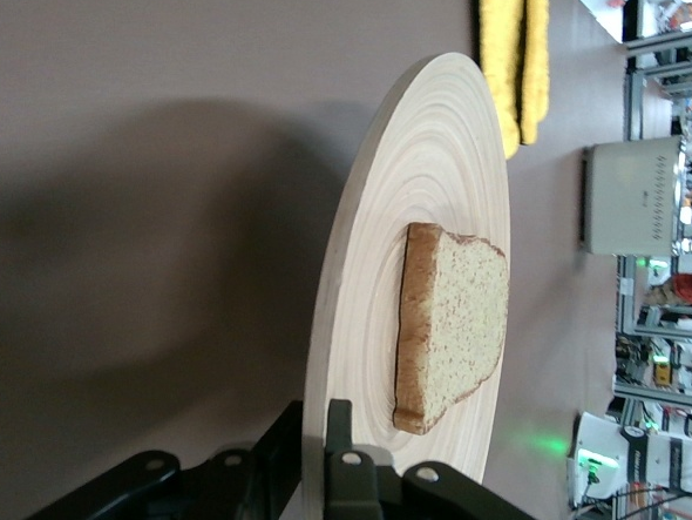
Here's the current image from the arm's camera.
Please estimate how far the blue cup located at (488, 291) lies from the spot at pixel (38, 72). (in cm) not found
The spot at pixel (275, 14) nearer to the lens than the spot at pixel (155, 180)? no
Taking the spot at pixel (18, 22) as the closer one, how much farther is the bread located at (450, 325)? (in cm) 7.2 centimeters
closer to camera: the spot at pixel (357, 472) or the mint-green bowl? not in view
Let me check the distance from the spot at pixel (257, 250) to the plate located at (433, 161). (in cm) 11.0 centimeters
